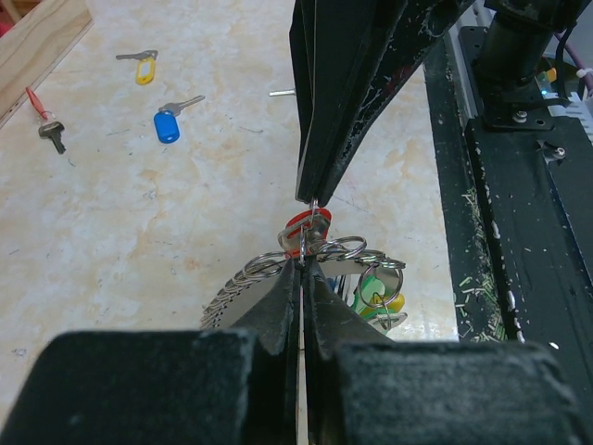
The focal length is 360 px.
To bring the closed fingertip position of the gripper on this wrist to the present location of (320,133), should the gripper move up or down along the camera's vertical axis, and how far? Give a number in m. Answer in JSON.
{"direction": "up", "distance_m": 0.050}

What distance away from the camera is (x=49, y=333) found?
0.856 ft

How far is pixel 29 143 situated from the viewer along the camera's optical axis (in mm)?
373

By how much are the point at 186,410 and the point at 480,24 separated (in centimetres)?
59.4

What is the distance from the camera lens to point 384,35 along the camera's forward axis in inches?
4.10

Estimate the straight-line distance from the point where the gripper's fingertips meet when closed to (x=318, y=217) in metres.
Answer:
0.023

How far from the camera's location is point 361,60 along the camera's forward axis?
0.359 feet

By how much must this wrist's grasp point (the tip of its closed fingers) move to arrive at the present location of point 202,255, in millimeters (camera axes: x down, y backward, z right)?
(7, -148, -82)

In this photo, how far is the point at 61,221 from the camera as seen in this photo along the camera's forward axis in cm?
31.7

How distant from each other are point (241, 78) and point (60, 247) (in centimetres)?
26.8

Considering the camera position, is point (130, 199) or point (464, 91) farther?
point (464, 91)

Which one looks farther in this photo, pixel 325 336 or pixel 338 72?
pixel 338 72

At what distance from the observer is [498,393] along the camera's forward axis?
3.1 cm

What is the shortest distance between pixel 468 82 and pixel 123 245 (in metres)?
0.408

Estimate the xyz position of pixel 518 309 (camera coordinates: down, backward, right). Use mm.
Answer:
(64, -267, 162)

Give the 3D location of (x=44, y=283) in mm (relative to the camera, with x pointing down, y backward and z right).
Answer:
(48, -284, -203)

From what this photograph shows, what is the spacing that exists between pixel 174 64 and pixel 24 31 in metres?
0.162

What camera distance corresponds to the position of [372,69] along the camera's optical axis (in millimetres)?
110

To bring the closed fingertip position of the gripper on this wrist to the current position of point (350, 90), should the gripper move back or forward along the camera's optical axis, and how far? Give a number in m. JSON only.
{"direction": "back", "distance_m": 0.034}

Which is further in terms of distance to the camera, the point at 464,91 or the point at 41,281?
the point at 464,91

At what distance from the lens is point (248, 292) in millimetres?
160

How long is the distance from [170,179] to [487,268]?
0.971ft

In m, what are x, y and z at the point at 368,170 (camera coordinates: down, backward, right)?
(-0.051, -0.348, 0.064)

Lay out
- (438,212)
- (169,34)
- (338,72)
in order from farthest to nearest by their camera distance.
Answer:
(169,34) > (438,212) > (338,72)

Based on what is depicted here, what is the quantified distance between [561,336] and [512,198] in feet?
0.406

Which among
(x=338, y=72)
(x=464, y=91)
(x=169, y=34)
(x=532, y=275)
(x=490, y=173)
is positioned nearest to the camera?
(x=338, y=72)

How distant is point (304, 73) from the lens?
0.494 ft
